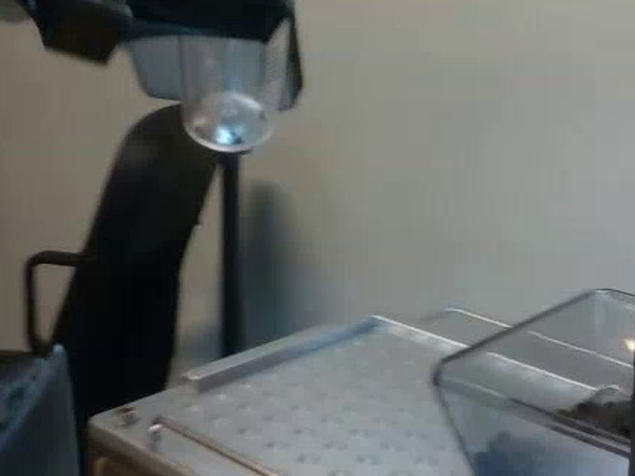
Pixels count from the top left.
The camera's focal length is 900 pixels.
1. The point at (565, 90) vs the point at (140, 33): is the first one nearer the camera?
Nope.
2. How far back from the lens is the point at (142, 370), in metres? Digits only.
1.3
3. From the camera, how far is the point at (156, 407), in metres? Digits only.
0.4
